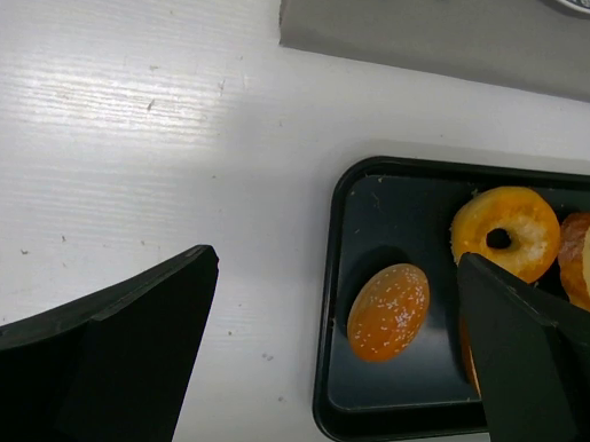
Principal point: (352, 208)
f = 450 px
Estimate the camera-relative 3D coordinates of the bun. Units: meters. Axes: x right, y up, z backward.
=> [0.027, -0.078, -0.340]
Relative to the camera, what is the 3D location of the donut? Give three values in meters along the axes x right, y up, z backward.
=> [0.127, -0.020, -0.378]
